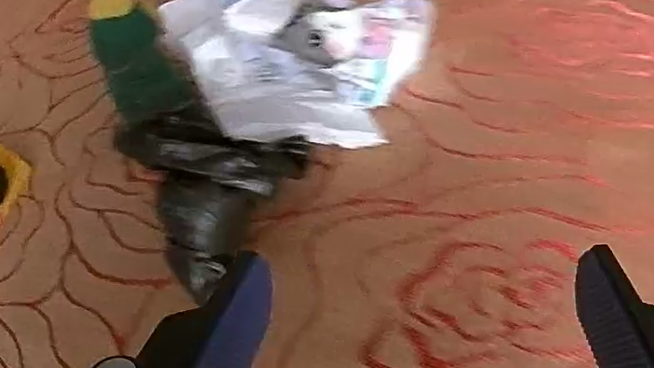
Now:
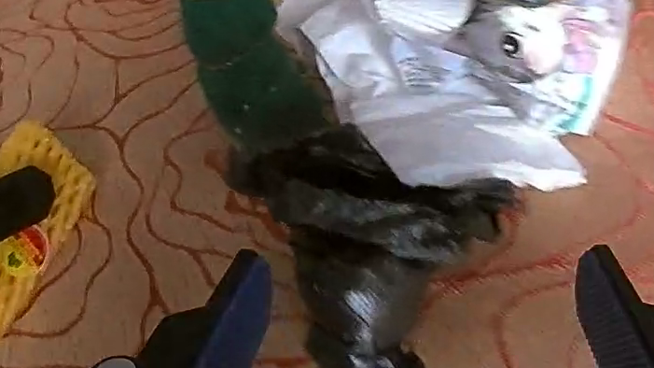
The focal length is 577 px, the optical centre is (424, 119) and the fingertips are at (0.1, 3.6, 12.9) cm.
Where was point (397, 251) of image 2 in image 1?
[217, 179]
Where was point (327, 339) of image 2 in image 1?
[175, 249]
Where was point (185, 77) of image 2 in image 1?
[100, 86]
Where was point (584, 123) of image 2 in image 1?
[381, 96]
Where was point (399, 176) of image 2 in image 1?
[226, 132]
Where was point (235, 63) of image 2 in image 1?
[128, 67]
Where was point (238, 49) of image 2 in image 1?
[129, 56]
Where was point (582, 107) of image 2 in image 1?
[376, 84]
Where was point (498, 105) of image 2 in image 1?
[323, 90]
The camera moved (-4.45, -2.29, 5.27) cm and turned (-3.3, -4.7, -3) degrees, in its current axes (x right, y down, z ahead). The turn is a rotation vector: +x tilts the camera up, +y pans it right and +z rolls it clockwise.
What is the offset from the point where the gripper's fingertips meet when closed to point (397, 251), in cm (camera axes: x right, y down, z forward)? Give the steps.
Same point in image 1: (217, 179)
Lens distortion: too large to triangulate
Estimated depth ≈ 12.5 cm
Right of the camera = (x - centre x) * depth / focal length = (397 - 424) * 12.5 / 577 = -0.6 cm
Down from the camera = (y - centre y) * depth / focal length = (251 - 119) * 12.5 / 577 = 2.9 cm
From the fingertips = (right, down, depth) - fingertips = (-0.6, 2.9, 12.5) - (0.1, 3.6, 12.9) = (-0.7, -0.7, -0.4) cm
Between the fingers? yes
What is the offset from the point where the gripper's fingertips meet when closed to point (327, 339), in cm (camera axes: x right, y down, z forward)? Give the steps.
Same point in image 1: (175, 249)
Lens distortion: large, but it mostly cancels out here
Corrected for the turn = (175, 249) rotated by (3.3, 4.7, 3) degrees = (226, 200)
Parallax in y = 200 - 339 = -139 px
Pixels from centre = 200 - 119 = 81 px
Depth = (focal length * move down - pixels from centre * move ahead) / parallax = (577 * (-2.29) - 81 * 5.27) / (-139) = (-1321.33 - 426.87) / (-139) = -1748.2 / (-139) = 12.6 cm
Right of the camera ≈ -2.3 cm
Down from the camera ≈ 5.1 cm
From the fingertips = (right, down, depth) - fingertips = (-2.3, 5.1, 12.6) - (0.1, 3.6, 12.9) = (-2.4, 1.5, -0.3) cm
Between the fingers? maybe
